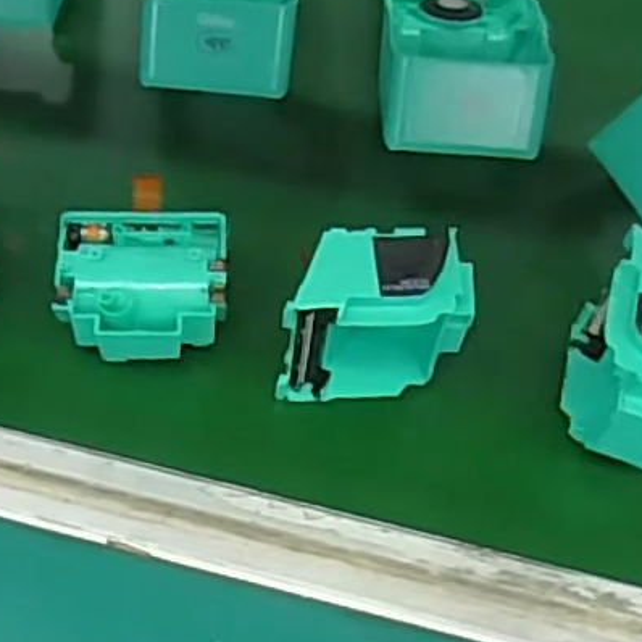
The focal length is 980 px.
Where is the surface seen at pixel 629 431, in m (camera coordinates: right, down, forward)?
(0.120, 0.044, 0.397)

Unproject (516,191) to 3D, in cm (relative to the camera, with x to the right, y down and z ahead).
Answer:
(10.0, -6.6, 51.9)

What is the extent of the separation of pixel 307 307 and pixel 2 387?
0.168 meters

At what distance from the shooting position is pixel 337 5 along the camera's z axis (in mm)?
588

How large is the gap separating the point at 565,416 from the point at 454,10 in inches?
9.79

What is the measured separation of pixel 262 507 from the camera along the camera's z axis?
1.329ft

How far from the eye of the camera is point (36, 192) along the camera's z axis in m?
0.488

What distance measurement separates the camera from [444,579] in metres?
0.396

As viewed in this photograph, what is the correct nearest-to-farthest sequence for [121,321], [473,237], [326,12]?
[121,321] → [473,237] → [326,12]

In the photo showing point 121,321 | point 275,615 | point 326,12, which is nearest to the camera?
point 275,615

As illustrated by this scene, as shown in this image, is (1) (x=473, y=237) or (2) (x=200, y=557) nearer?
(2) (x=200, y=557)

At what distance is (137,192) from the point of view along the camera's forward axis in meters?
0.433

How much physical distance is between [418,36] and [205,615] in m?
0.339

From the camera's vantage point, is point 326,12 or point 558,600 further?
point 326,12

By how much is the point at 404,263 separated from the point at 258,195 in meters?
0.133

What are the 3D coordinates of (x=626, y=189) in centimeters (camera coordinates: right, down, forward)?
(14.7, -6.3, 49.7)

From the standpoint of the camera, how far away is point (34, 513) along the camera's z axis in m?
0.392

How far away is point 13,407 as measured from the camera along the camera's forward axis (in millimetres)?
456

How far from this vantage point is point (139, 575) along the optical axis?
1.258ft

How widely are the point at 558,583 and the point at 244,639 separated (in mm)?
128

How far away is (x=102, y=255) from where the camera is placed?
428 millimetres

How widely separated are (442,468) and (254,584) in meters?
0.111
